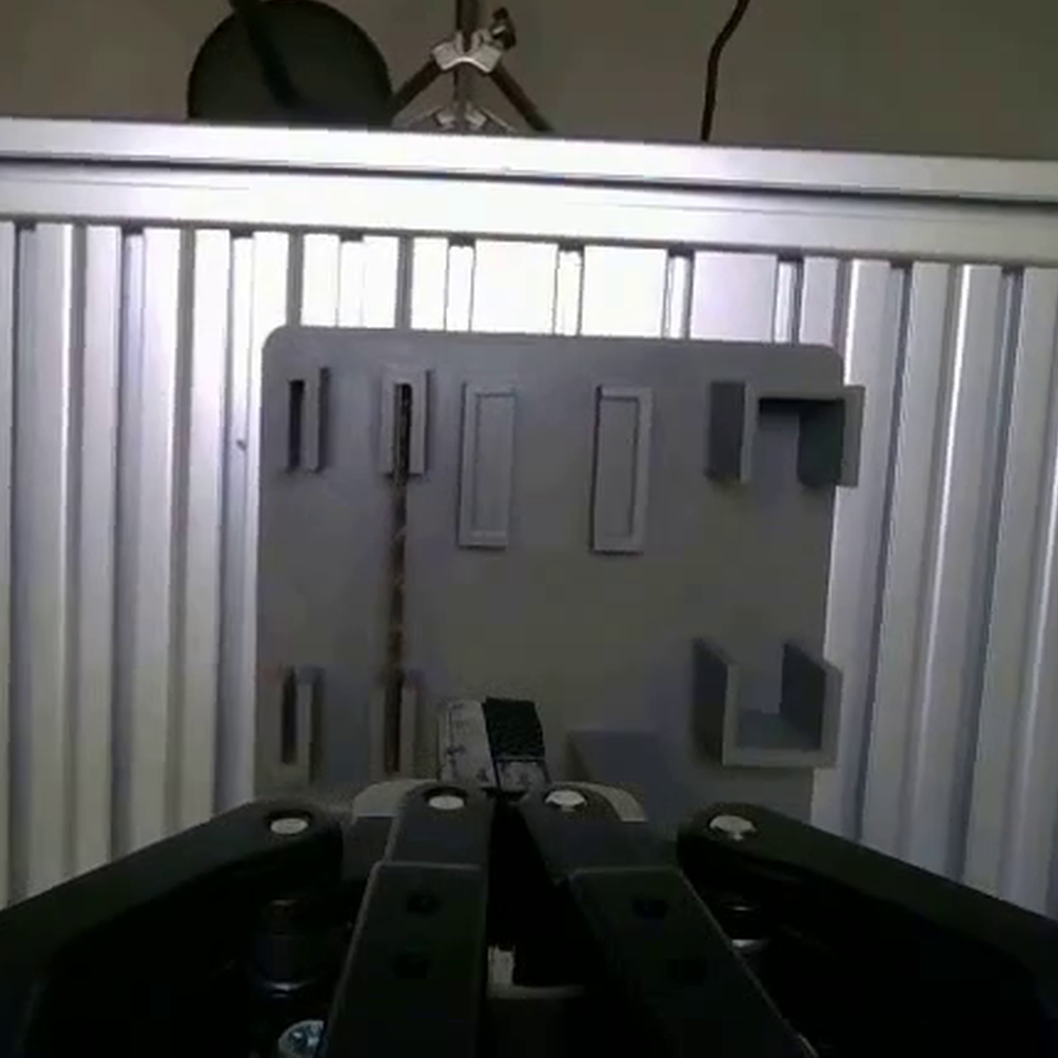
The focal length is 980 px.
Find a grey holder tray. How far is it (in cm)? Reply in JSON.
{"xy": [617, 509], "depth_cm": 34.3}
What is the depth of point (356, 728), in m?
0.359
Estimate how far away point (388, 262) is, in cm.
35.2
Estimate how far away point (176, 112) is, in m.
1.107
